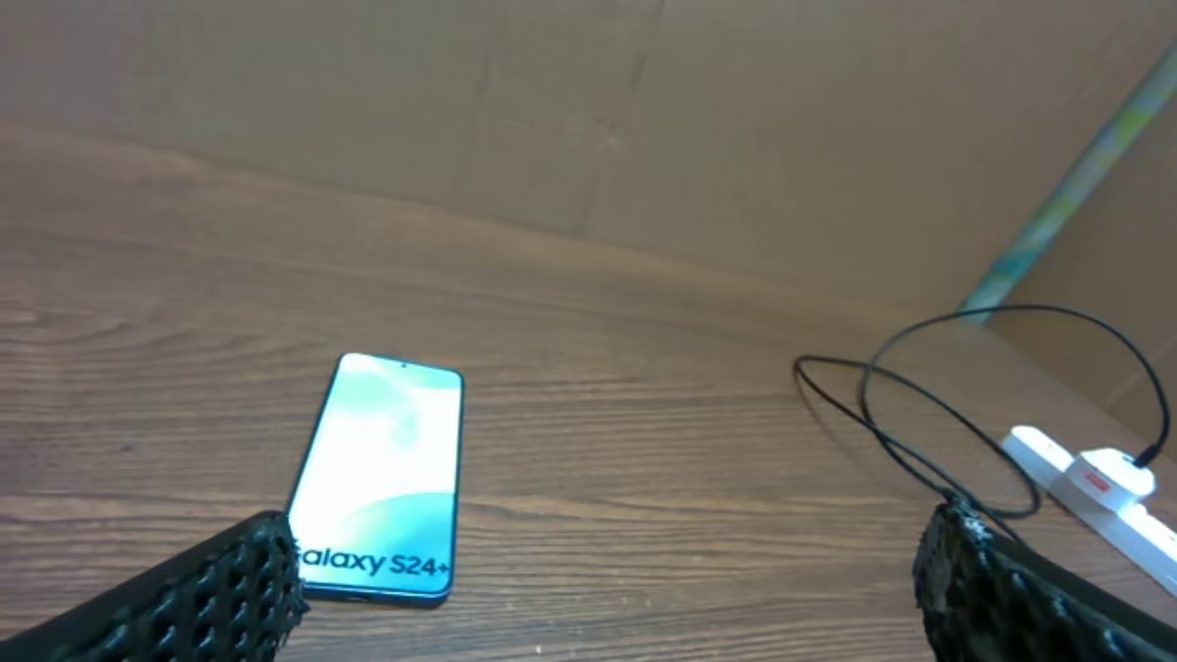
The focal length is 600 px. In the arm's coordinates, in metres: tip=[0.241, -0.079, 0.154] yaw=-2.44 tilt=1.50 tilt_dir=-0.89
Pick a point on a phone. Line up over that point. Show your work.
Phone: at (374, 499)
Going straight down, the gripper lands: below the picture
Error right in the picture ≈ -0.046 m
Error up in the picture ≈ 0.135 m
Picture right, in the arm's axes = (cos(yaw), sin(yaw)) = (cos(-2.44), sin(-2.44)) = (-0.764, -0.645)
Picture up, in the arm's axes = (-sin(yaw), cos(yaw)) = (0.645, -0.764)
Move = error right × picture right + error up × picture up = -0.046 × (-0.764, -0.645) + 0.135 × (0.645, -0.764) = (0.122, -0.073) m
Goal = tip + move = (0.241, -0.079) + (0.122, -0.073) = (0.363, -0.152) m
Length of the move = √(0.122² + (-0.073)²) = 0.142 m
Already lined up (within 0.02 m)? 0.142 ≥ 0.02, so no
